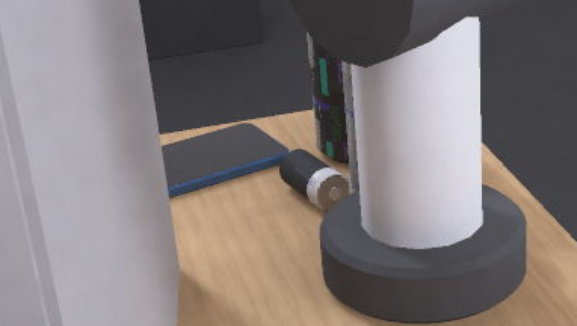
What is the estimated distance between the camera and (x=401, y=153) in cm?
61.5

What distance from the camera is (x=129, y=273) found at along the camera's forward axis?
1.576ft

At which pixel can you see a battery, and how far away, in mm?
(313, 178), 755 mm

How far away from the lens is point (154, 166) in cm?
63.0

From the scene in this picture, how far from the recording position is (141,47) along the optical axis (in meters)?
0.627
